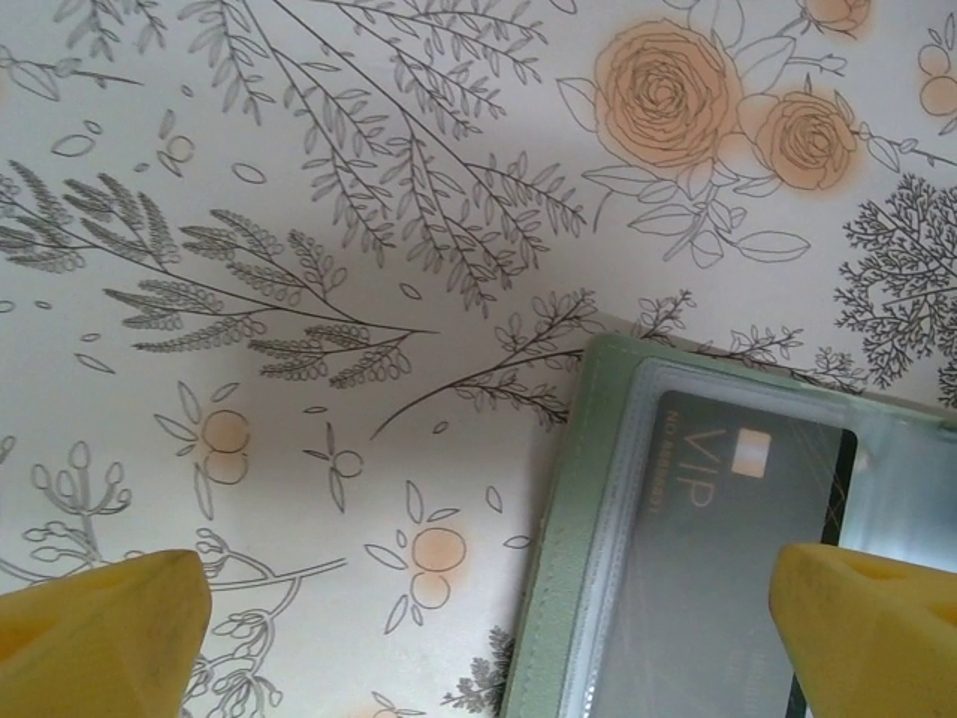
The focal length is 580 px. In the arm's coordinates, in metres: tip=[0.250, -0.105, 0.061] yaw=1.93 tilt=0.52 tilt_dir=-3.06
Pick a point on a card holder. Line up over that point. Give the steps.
Card holder: pixel (557, 585)
Spot straight below the gripper: (462, 509)
Gap right in the picture ≈ 0.022 m
Gap up in the picture ≈ -0.018 m
Picture right, in the arm's axes = (cos(yaw), sin(yaw)) = (cos(1.93), sin(1.93)) = (-0.352, 0.936)
Picture up, in the arm's axes = (-sin(yaw), cos(yaw)) = (-0.936, -0.352)
Move = gap right × picture right + gap up × picture up = 0.022 × (-0.352, 0.936) + (-0.018) × (-0.936, -0.352) = (0.009, 0.027) m
Goal = tip + move = (0.250, -0.105) + (0.009, 0.027) = (0.259, -0.078) m
Length of the move = √(0.009² + 0.027²) = 0.028 m
Lined up already (within 0.02 m)? 0.028 ≥ 0.02, so no
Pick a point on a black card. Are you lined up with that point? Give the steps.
Black card: pixel (725, 524)
Spot straight below the gripper: (462, 509)
Gap right in the picture ≈ 0.062 m
Gap up in the picture ≈ -0.004 m
Picture right, in the arm's axes = (cos(yaw), sin(yaw)) = (cos(1.93), sin(1.93)) = (-0.352, 0.936)
Picture up, in the arm's axes = (-sin(yaw), cos(yaw)) = (-0.936, -0.352)
Move = gap right × picture right + gap up × picture up = 0.062 × (-0.352, 0.936) + (-0.004) × (-0.936, -0.352) = (-0.018, 0.059) m
Goal = tip + move = (0.250, -0.105) + (-0.018, 0.059) = (0.232, -0.046) m
Length of the move = √((-0.018)² + 0.059²) = 0.062 m
Lined up (within 0.02 m)? 0.062 ≥ 0.02, so no
